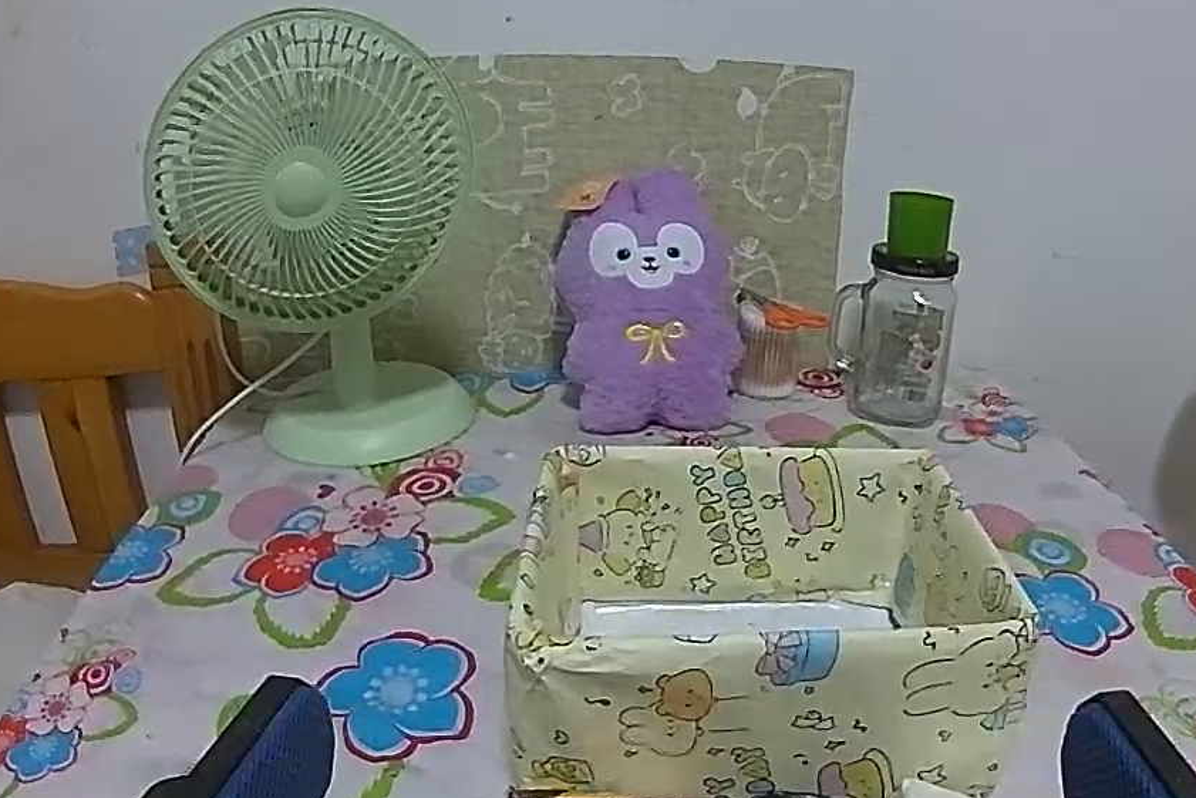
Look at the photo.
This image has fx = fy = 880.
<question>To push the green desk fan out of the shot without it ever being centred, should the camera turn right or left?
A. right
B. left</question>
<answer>A. right</answer>
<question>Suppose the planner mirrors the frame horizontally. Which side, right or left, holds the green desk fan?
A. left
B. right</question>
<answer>B. right</answer>
